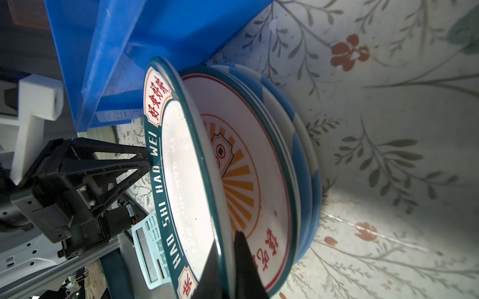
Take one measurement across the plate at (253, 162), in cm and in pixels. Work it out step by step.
Actual span ≈ 13.5 cm
Edges: (221, 71), (286, 278)
Apparent span = √((286 - 221)² + (278 - 71)²) = 217 px
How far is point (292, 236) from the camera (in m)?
0.101
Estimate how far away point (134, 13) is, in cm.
8.4
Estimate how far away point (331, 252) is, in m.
0.125
